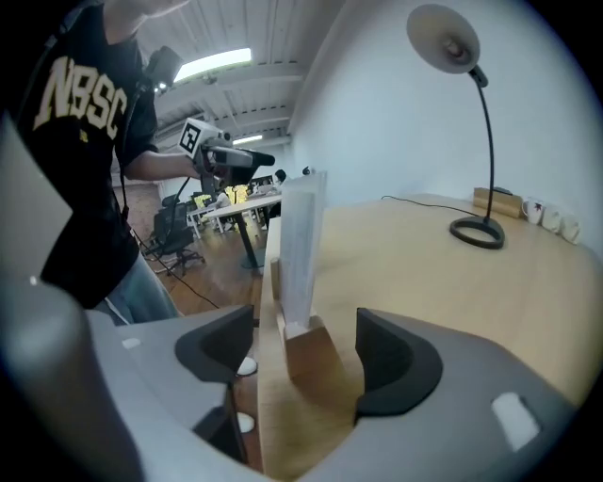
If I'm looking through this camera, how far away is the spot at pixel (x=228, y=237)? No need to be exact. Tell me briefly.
3.0 meters from the camera.
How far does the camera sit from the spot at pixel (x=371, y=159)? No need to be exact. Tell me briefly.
The camera is 1.2 meters from the spot at pixel (x=371, y=159).
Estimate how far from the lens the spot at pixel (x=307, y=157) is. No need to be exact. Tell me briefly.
Depth: 3.1 meters.
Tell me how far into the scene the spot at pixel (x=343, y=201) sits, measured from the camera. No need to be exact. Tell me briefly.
2.0 meters.
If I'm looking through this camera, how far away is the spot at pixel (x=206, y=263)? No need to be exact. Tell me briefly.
It's roughly 2.0 meters from the lens.
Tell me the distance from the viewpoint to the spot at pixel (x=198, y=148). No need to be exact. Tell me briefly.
0.2 meters from the camera.
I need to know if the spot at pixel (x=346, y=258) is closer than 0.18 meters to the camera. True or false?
false
